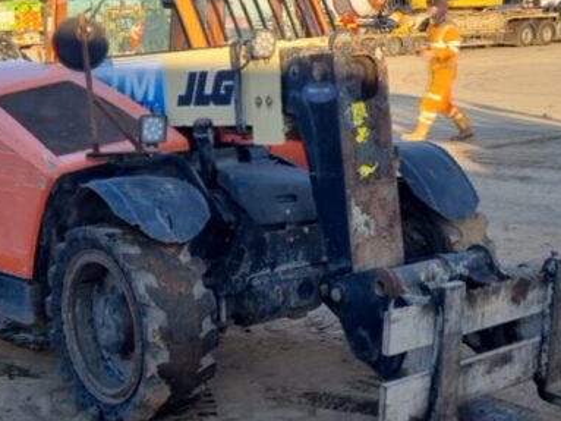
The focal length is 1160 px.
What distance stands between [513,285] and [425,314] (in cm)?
52

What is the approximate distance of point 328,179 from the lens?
4852mm

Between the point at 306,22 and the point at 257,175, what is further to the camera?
the point at 306,22

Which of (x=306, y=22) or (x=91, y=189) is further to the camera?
(x=306, y=22)

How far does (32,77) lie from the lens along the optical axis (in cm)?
593

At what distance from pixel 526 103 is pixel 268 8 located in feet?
48.0

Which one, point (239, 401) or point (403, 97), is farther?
point (403, 97)

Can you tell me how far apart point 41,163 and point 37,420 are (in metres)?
1.18

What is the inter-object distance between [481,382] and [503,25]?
36393 mm

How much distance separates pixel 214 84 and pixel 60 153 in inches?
31.1

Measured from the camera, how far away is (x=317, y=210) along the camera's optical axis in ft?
16.7

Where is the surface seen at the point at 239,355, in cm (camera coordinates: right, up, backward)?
(-22, -78, -623)

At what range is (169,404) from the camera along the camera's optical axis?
5.01m

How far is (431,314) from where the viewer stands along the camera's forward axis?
448 cm

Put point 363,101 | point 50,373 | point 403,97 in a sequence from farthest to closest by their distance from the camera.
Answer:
point 403,97 > point 50,373 > point 363,101

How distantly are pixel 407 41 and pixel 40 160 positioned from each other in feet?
104

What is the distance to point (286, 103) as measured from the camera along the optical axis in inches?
197

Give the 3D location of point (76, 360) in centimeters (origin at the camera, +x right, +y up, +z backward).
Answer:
(-95, -70, -537)

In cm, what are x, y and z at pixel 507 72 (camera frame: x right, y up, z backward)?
(557, 337, -2839)

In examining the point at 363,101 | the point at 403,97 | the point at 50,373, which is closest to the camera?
the point at 363,101

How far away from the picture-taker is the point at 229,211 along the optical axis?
5.31 m

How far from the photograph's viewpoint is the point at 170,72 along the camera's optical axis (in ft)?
18.3

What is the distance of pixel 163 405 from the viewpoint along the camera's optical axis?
500 cm
